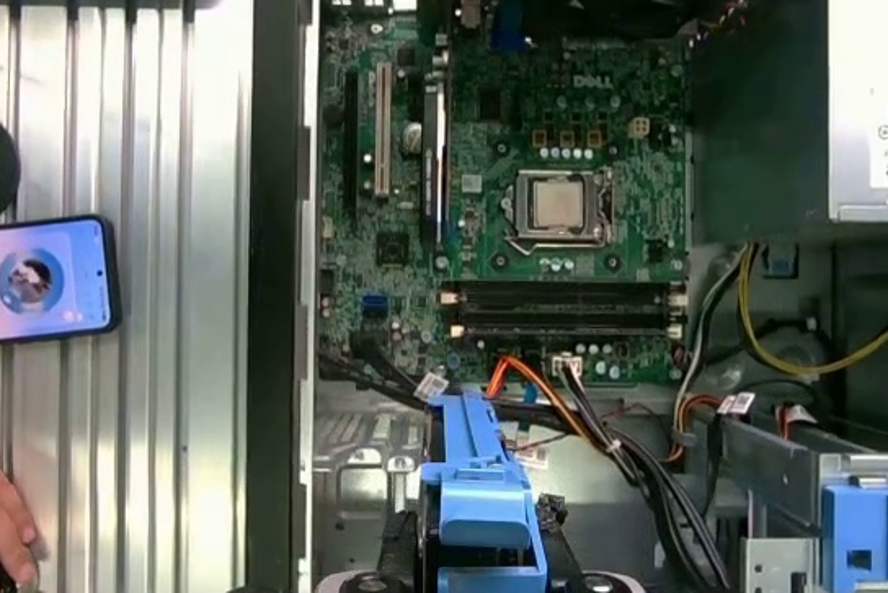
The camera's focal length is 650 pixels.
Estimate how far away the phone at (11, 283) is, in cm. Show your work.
Physical size: about 7.6 cm
Endpoints: (5, 226), (17, 340)
Size in the image = sqrt((17 - 5)^2 + (340 - 226)^2) = 115 px
Depth = focal length * physical size / size in the image = 650 * 7.6 / 115 = 43.0 cm
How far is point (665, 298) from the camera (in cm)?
41.7
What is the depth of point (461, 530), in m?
0.131
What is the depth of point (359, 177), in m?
0.424
